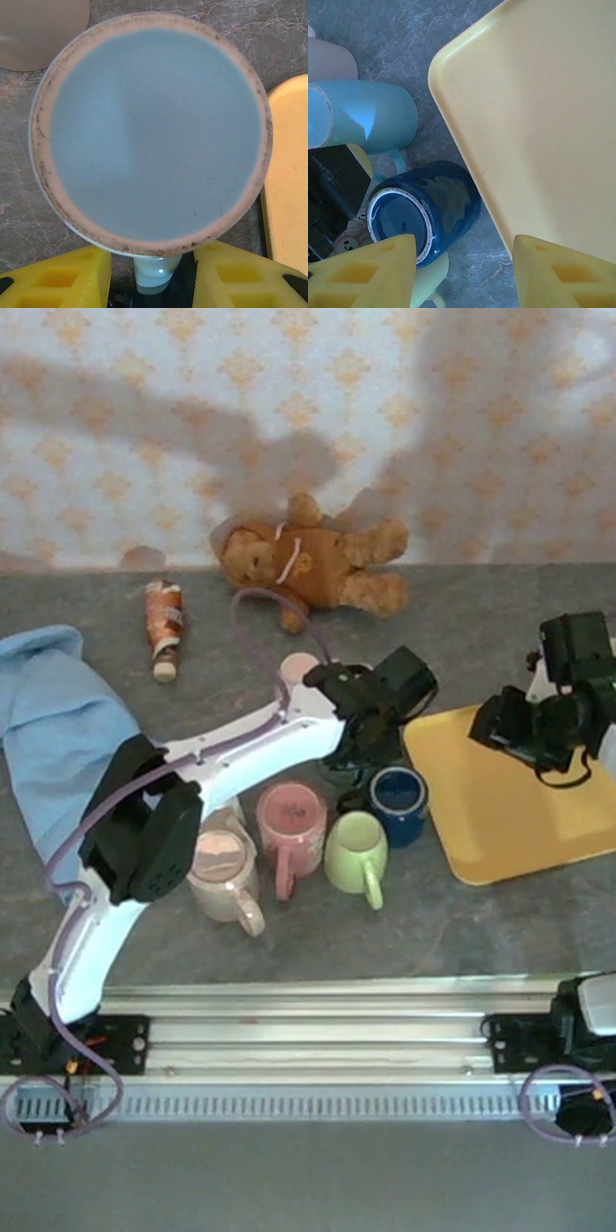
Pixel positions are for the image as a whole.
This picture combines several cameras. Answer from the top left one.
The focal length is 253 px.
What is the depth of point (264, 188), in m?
0.159
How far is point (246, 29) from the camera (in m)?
0.165
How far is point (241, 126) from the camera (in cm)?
6.1
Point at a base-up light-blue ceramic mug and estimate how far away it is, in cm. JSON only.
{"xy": [153, 128], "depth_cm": 6.1}
